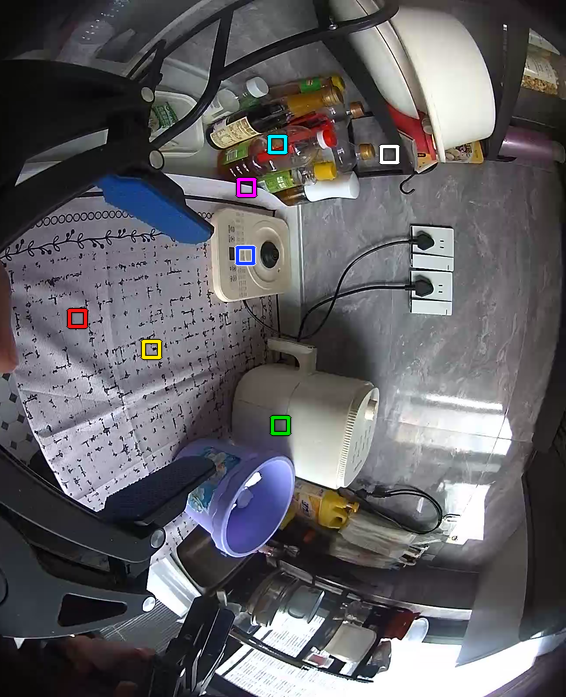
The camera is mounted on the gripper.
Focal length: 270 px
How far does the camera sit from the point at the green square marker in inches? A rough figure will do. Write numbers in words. Eighteen inches
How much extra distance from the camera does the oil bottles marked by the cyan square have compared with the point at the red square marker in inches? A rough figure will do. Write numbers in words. Three inches
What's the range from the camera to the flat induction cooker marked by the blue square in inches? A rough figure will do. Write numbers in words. Nineteen inches
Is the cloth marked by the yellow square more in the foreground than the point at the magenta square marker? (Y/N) Y
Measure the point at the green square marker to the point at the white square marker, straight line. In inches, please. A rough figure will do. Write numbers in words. Twenty-three inches
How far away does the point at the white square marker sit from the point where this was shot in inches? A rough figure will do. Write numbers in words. Sixteen inches
